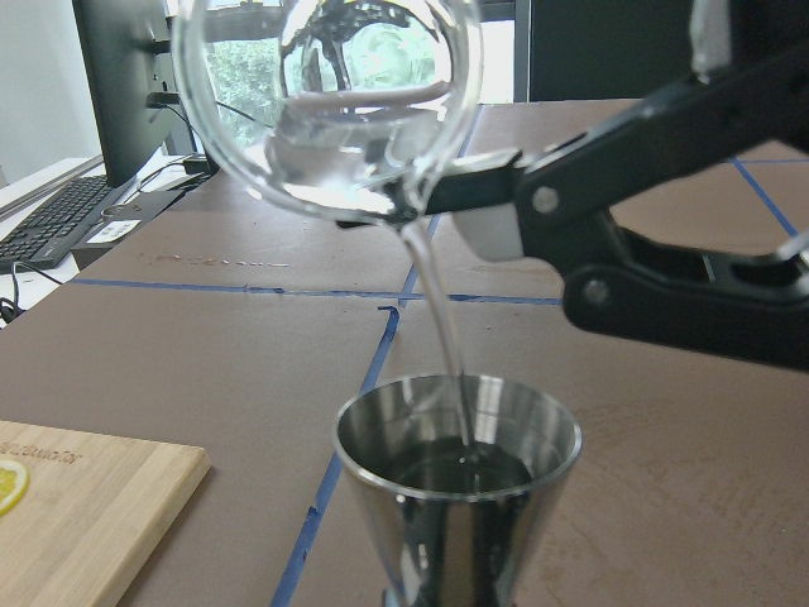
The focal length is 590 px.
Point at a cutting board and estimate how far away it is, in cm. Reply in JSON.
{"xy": [103, 498], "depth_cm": 36.8}
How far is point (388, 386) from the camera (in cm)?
18.6
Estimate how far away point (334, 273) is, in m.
0.64
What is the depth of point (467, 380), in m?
0.19
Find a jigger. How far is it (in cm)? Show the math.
Location: (453, 549)
Endpoints: (353, 491), (560, 491)
Span in the image = 560 − 353 = 207 px
Real span ≈ 5.7 cm
Depth = focal length × real span / span in the image = 590 × 5.7 / 207 = 16.2 cm
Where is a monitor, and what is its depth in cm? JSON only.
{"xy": [121, 32], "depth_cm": 86.2}
